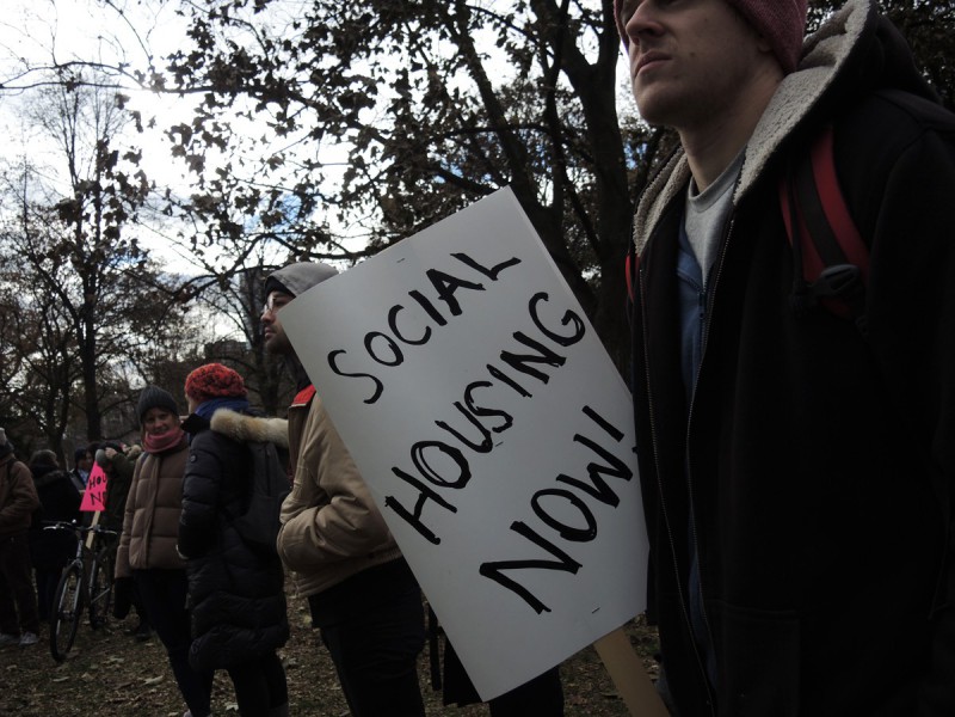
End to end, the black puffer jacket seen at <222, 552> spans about 0.79 m.
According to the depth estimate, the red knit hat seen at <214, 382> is 4.17 m from the camera.
